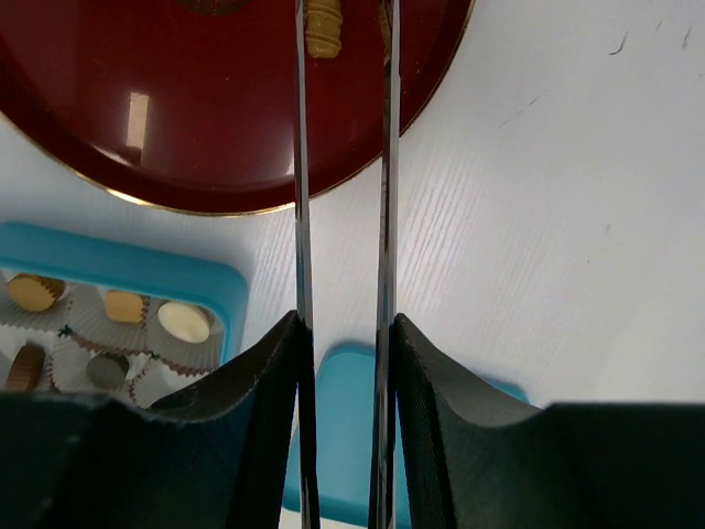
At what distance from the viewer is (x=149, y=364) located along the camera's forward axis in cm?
30.3

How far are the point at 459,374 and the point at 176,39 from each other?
0.256m

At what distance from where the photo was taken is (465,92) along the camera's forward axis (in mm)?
272

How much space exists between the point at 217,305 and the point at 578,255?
0.258 meters

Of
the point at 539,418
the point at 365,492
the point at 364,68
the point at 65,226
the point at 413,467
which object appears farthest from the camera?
the point at 365,492

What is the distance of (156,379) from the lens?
0.331 m

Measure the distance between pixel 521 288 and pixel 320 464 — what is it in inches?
9.25

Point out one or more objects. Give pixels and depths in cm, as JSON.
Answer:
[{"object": "tan chocolate", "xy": [323, 28], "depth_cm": 24.1}]

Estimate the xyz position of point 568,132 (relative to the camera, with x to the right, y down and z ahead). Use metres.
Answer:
(0.142, -0.087, 0.284)

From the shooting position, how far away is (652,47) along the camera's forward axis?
0.876ft

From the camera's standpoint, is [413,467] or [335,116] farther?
[335,116]

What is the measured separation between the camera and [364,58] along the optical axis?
260 millimetres

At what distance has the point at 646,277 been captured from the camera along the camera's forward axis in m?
0.328

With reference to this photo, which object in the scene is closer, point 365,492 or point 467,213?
point 467,213

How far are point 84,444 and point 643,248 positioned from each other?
14.66 inches

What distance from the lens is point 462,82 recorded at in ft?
0.884

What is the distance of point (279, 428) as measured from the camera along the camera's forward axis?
3.66 inches

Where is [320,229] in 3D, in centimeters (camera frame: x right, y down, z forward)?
(-2.4, -2.4, 30.3)
